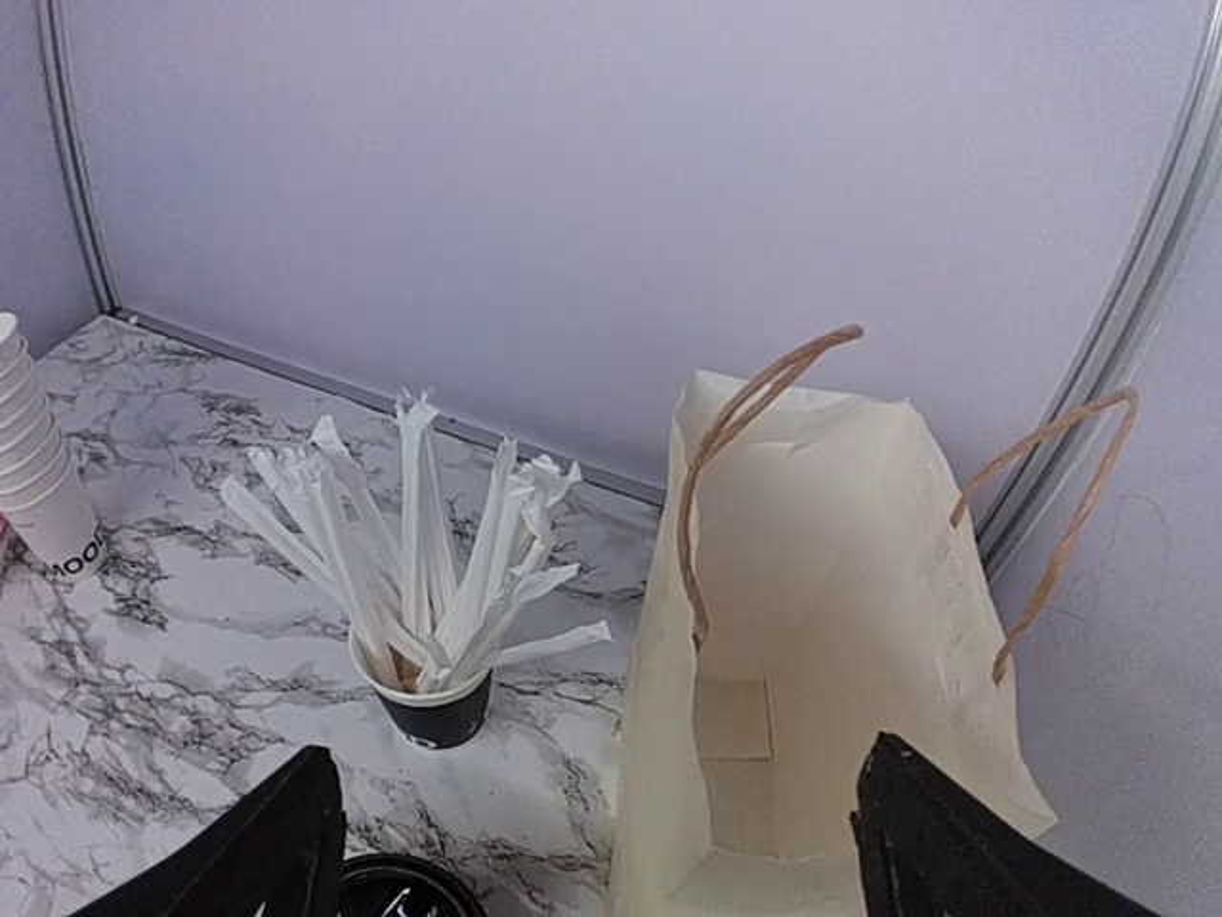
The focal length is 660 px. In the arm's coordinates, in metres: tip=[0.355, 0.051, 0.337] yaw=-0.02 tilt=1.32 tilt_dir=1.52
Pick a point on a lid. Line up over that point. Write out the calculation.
Lid: at (384, 887)
Going straight down, the gripper lands: below the image
Offset right in the image ≈ -0.079 m
Offset up in the image ≈ 0.024 m
Image right, in the arm's axes = (cos(yaw), sin(yaw)) = (cos(-0.02), sin(-0.02)) = (1.000, -0.020)
Image up, in the arm's axes = (-sin(yaw), cos(yaw)) = (0.020, 1.000)
Move = offset right * image right + offset up * image up = -0.079 * (1.000, -0.020) + 0.024 * (0.020, 1.000) = (-0.079, 0.026) m
Target = tip + move = (0.355, 0.051) + (-0.079, 0.026) = (0.276, 0.077) m
Distance to move = sqrt((-0.079)^2 + 0.026^2) = 0.083 m
Lined up already (within 0.02 m)? 0.083 >= 0.02, so no
